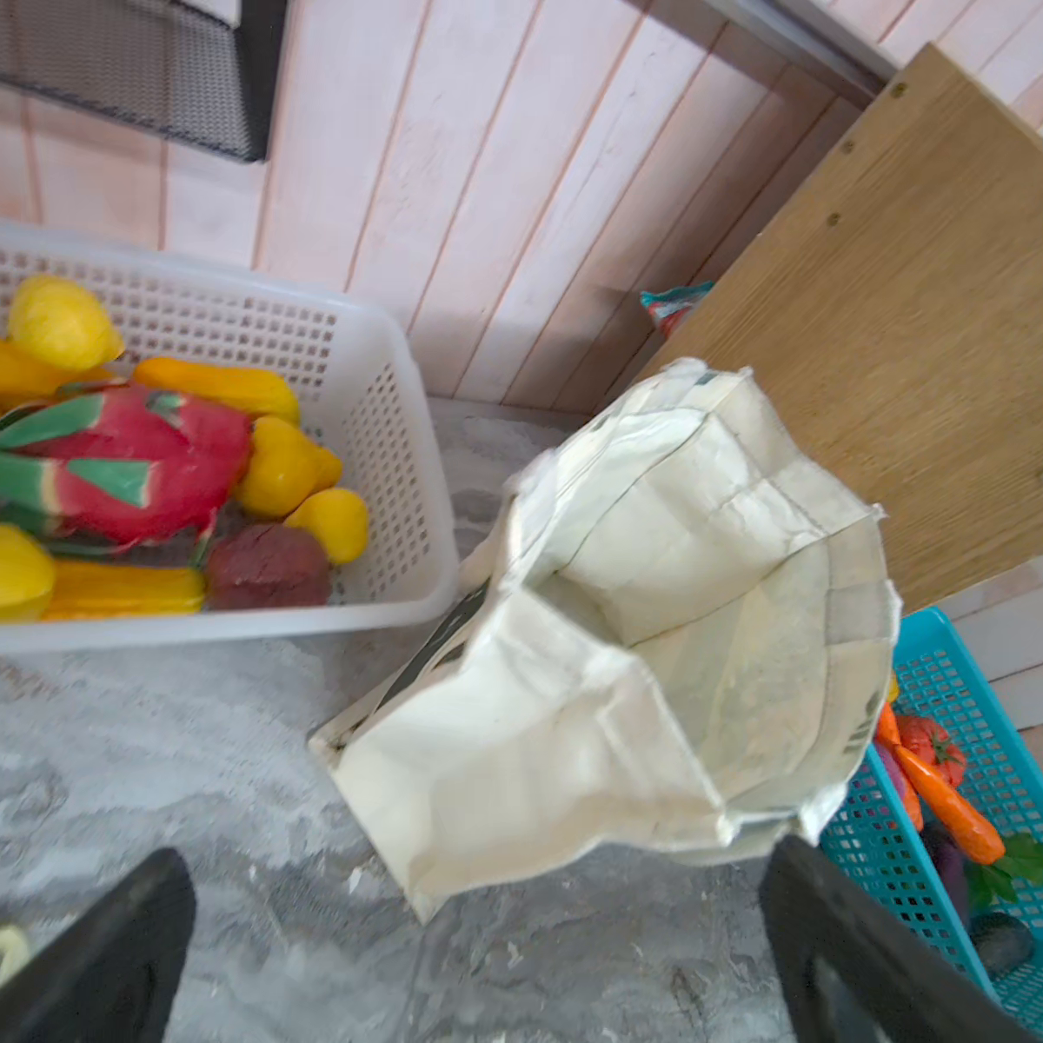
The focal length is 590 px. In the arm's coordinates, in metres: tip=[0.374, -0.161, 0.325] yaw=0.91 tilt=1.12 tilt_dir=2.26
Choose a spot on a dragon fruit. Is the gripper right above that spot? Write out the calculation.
Dragon fruit: at (137, 461)
Going straight down, the gripper lands at: (239, 952)
Gap right in the picture ≈ -0.112 m
Gap up in the picture ≈ 0.214 m
Picture right, in the arm's axes = (cos(yaw), sin(yaw)) = (cos(0.91), sin(0.91)) = (0.614, 0.790)
Picture up, in the arm's axes = (-sin(yaw), cos(yaw)) = (-0.790, 0.614)
Move = gap right × picture right + gap up × picture up = -0.112 × (0.614, 0.790) + 0.214 × (-0.790, 0.614) = (-0.238, 0.043) m
New position = tip + move = (0.374, -0.161) + (-0.238, 0.043) = (0.136, -0.118) m
Length of the move = √((-0.238)² + 0.043²) = 0.242 m
Lined up (within 0.02 m)? 0.242 ≥ 0.02, so no
